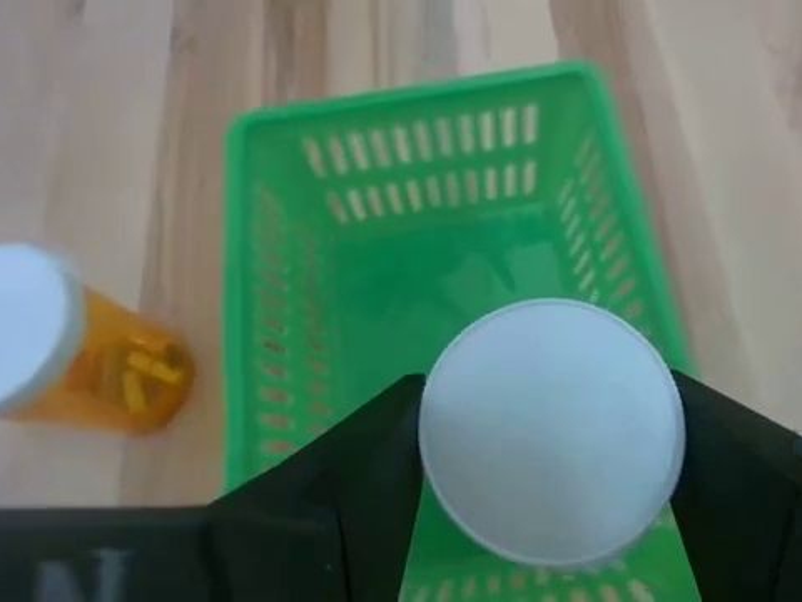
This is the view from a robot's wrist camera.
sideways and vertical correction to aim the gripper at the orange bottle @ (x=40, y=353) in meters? Left: 0.112 m, up: 0.002 m.
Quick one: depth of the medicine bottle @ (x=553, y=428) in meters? 0.085 m.
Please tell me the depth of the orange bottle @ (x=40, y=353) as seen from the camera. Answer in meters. 0.123 m.
